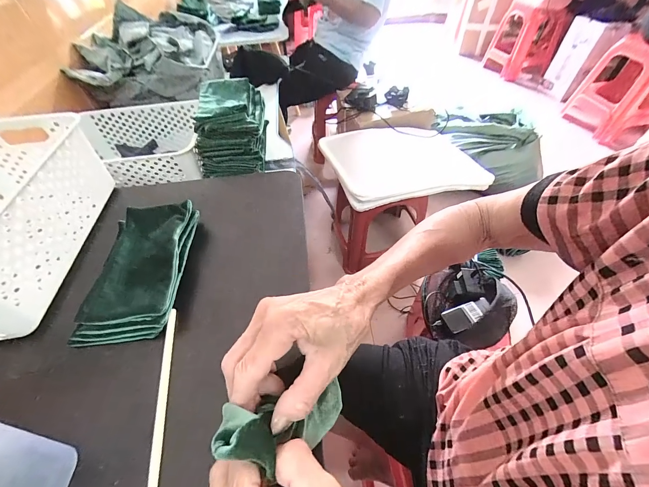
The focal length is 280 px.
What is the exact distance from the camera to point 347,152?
1.176m

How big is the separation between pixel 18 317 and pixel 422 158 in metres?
1.486

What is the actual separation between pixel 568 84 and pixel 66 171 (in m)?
2.709

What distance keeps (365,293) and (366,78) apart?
1.803 m

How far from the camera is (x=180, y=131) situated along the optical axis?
688 mm

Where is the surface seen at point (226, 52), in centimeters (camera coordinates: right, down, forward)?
(-35.2, -68.9, 100.4)

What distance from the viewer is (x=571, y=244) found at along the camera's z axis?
244 mm

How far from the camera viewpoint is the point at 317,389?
19.1cm

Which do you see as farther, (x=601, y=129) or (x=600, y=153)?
(x=600, y=153)

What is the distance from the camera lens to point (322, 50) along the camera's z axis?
1.274 meters

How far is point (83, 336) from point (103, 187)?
24.6cm

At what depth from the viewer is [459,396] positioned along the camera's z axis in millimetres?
359

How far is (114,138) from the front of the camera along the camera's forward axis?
0.684 m

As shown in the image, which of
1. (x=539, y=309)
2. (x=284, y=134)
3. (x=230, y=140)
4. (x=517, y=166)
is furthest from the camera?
(x=284, y=134)

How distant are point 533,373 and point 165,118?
2.655ft

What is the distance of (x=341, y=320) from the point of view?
8.08 inches

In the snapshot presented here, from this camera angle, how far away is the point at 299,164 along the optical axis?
668 millimetres

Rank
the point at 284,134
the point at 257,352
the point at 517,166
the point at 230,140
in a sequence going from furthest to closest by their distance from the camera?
1. the point at 284,134
2. the point at 517,166
3. the point at 230,140
4. the point at 257,352

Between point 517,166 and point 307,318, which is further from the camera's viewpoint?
point 517,166

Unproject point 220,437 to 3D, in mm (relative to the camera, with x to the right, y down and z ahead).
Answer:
(-60, 112, 162)

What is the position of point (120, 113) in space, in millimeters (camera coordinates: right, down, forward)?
(-479, -304, 655)

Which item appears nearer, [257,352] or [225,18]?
[257,352]

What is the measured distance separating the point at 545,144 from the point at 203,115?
2479 mm
